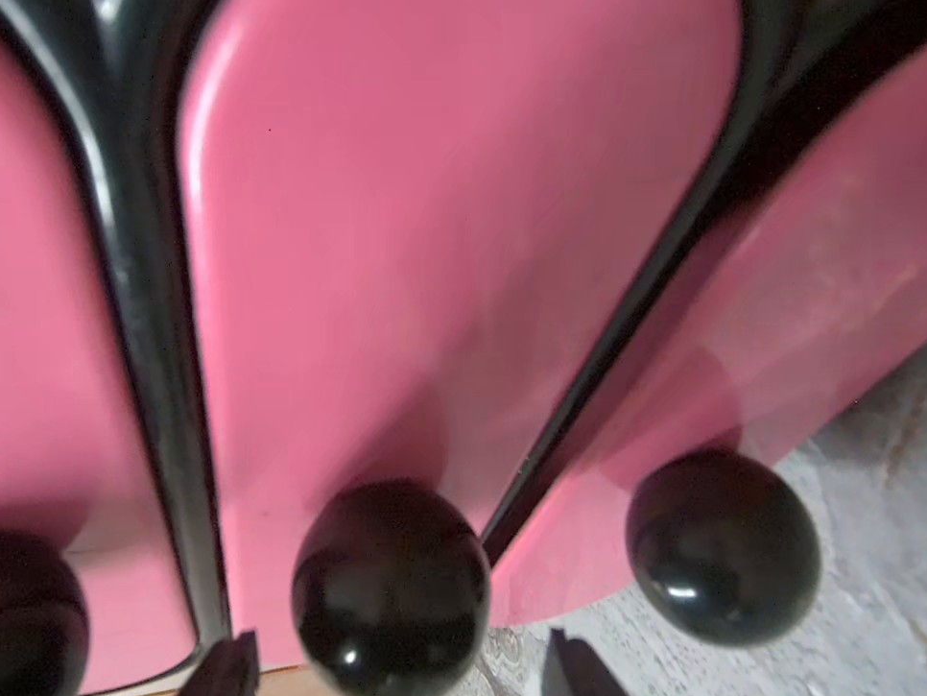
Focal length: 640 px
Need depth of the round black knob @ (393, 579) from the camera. 3.4 in
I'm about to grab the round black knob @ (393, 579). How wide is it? 1.1 in
